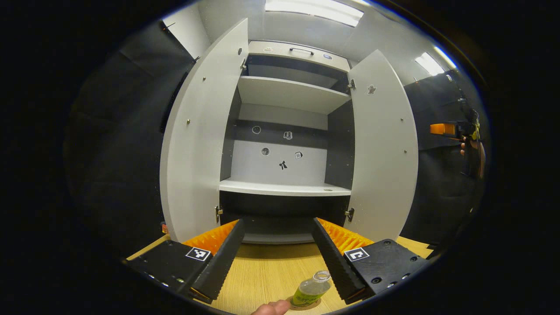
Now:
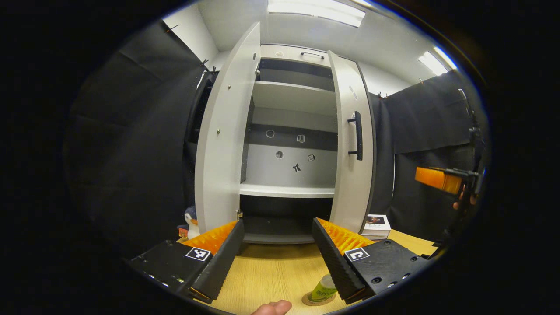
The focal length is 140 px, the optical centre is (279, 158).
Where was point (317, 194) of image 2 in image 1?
[304, 193]
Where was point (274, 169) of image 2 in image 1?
[260, 166]
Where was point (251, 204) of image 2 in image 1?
[234, 202]
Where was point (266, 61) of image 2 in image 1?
[254, 57]
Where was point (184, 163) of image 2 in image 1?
hidden
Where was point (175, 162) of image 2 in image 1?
hidden
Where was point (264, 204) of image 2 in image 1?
[249, 202]
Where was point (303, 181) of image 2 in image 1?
[290, 179]
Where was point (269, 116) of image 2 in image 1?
[256, 112]
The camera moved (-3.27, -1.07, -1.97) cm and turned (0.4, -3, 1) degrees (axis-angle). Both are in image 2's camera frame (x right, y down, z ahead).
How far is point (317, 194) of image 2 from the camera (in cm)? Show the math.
In image 1: (304, 193)
Lens distortion: too large to triangulate
Depth ≈ 41.4 cm
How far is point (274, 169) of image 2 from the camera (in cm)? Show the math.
In image 1: (260, 166)
Lens distortion: small
With the camera's turn undone = (260, 166) rotated by (-0.4, 3, -1) degrees = (268, 167)
Shift in x = 268 - 274 = -6 px, too small to triangulate
Depth ≈ 67.8 cm
